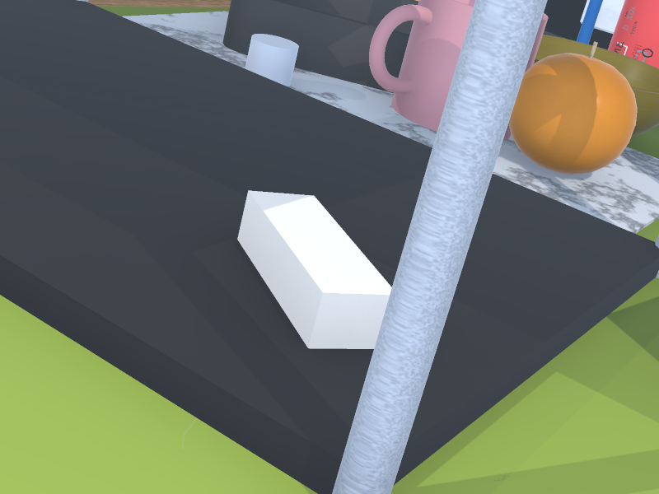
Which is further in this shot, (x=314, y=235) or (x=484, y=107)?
(x=314, y=235)

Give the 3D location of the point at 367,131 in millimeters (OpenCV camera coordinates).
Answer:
(22, -67, 614)

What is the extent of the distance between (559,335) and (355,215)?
113 millimetres

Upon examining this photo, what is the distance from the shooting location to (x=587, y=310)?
1.476 ft

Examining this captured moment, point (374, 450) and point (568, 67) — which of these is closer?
point (374, 450)

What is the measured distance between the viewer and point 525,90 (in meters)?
0.649

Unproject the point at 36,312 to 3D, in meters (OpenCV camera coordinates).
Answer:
(-0.101, 0.023, 0.366)

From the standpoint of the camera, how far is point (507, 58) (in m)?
0.246

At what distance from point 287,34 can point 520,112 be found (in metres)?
0.190

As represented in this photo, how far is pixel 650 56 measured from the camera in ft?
2.769

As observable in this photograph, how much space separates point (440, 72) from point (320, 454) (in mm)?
417

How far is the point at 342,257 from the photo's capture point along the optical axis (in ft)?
1.259

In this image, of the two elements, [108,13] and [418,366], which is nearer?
[418,366]

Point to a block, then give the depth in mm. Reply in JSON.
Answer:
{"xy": [314, 270], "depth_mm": 368}

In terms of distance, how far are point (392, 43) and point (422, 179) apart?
0.715 ft

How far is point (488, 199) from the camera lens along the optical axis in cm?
55.3

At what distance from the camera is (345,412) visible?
330 millimetres

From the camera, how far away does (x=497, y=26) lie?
0.243m
